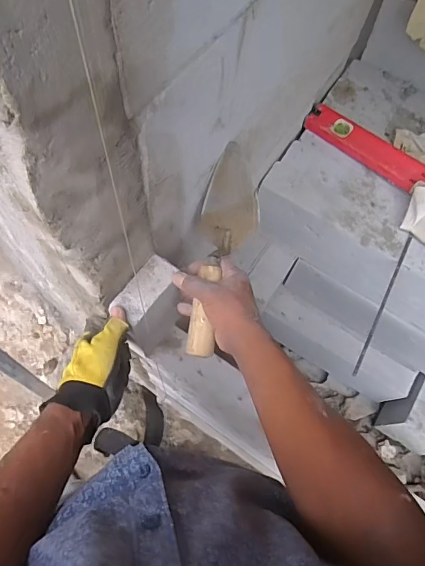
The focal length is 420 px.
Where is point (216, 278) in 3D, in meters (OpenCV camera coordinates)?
(0.006, -0.006, 0.542)

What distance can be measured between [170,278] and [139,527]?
0.32 metres

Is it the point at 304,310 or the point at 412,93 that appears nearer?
the point at 412,93

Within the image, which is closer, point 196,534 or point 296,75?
point 196,534

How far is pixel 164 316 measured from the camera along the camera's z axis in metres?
0.71

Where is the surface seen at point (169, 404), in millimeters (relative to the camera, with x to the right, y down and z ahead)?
(-128, 364, 1255)

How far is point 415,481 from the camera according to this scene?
1261 millimetres

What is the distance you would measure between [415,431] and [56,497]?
106.3cm

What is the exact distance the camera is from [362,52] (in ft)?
3.36

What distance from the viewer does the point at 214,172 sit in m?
0.59

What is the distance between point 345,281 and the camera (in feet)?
3.42

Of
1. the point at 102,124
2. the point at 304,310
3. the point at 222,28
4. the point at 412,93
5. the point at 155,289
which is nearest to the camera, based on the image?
the point at 102,124

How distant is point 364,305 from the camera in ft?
3.62

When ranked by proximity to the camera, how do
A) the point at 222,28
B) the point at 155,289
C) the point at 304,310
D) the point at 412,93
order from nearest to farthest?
the point at 222,28 < the point at 155,289 < the point at 412,93 < the point at 304,310

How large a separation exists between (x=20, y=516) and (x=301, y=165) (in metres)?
0.82

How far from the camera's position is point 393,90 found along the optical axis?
1017 mm

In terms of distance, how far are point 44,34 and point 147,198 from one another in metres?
0.23

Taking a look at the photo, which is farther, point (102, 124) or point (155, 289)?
point (155, 289)

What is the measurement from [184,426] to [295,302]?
51.1 cm

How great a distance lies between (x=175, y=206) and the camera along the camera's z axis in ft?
1.76

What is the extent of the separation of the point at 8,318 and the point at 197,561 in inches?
51.64

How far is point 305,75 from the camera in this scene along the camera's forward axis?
749 millimetres

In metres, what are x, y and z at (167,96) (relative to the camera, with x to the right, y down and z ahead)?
(-0.039, -0.162, 0.364)
